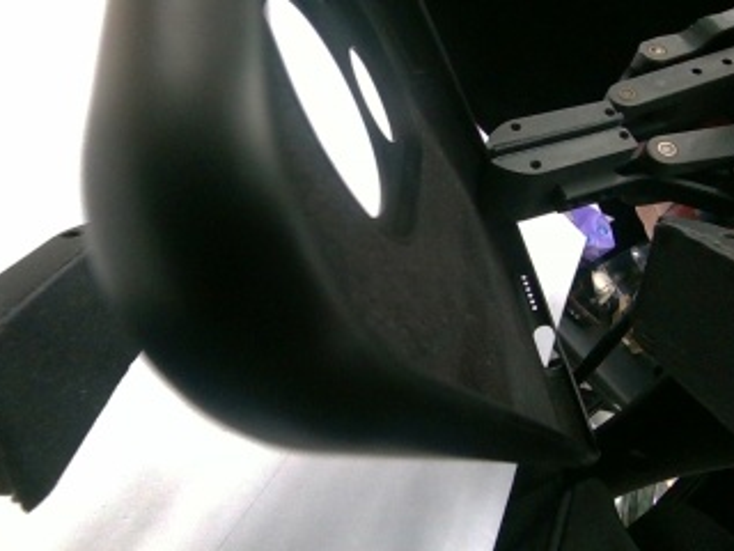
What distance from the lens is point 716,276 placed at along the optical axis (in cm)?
6.6

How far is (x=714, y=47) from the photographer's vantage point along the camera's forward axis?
15.3cm

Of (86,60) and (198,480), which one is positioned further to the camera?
(86,60)

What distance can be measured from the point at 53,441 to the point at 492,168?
0.115m

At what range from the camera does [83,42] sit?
25.1 centimetres

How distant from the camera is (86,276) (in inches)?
2.84

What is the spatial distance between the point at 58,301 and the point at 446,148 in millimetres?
88

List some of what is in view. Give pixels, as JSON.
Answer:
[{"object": "case", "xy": [310, 251]}]

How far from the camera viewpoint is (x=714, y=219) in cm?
14.0

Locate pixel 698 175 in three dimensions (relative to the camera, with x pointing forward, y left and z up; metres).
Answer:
(0.135, -0.090, 0.027)

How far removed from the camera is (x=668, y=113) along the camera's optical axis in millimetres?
150

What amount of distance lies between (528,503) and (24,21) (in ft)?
1.212

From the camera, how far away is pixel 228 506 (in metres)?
0.180

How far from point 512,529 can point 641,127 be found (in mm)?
218

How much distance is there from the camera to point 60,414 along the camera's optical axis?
0.221ft

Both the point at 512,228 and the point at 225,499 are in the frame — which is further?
the point at 225,499

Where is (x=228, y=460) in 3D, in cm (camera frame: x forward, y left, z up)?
(18.9, 5.3, -7.1)

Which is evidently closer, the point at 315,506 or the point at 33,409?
the point at 33,409
